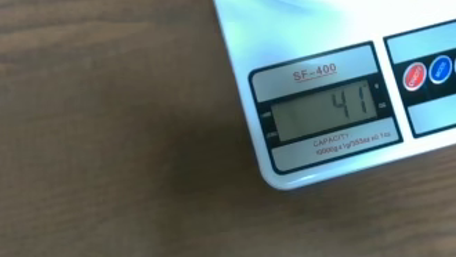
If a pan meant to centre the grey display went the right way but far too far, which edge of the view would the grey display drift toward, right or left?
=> left
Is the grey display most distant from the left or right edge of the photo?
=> left
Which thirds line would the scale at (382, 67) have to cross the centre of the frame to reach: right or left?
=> left
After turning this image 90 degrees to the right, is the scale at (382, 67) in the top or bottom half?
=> bottom
